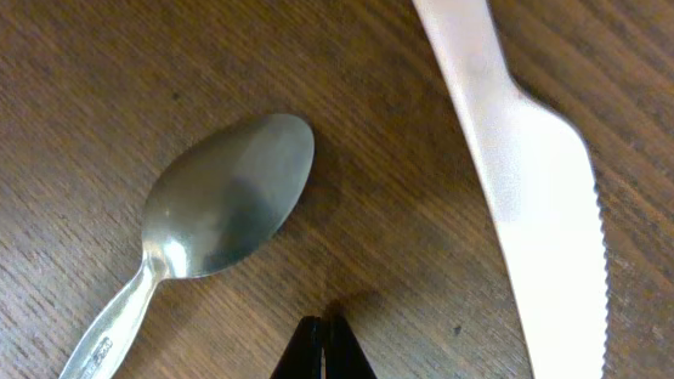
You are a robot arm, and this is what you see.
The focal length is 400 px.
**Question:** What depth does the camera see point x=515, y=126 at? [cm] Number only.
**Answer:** 9

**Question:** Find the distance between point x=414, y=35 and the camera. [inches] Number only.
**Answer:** 3

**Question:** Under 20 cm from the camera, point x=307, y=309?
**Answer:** Yes

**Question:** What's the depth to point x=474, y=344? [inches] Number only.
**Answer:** 4

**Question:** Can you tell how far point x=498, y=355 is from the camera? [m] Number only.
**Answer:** 0.09

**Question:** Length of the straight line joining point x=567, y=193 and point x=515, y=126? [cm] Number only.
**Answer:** 2

